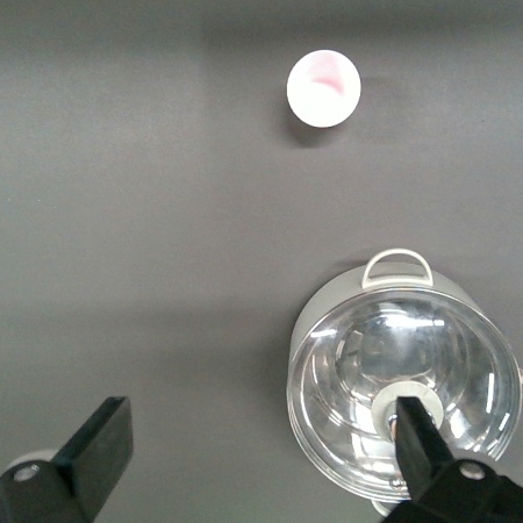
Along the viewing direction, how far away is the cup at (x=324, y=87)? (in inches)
Maybe 19.6 in.

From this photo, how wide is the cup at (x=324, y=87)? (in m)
My estimate is 0.078 m.

